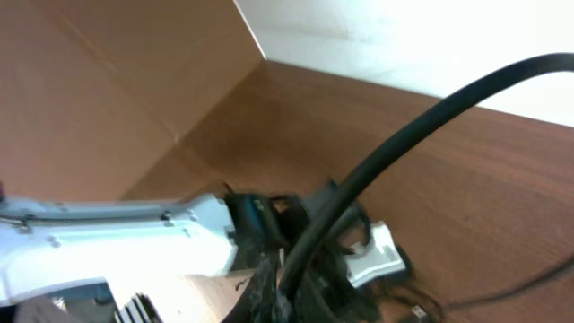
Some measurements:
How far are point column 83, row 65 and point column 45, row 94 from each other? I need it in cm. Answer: 11.0 centimetres
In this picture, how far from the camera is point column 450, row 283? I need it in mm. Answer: 430 millimetres
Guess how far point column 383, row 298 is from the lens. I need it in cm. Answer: 45.5 centimetres
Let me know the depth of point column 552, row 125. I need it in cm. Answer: 51.4 centimetres
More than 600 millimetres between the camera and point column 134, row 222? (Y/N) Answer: N
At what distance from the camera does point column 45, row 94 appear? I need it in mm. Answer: 686 millimetres
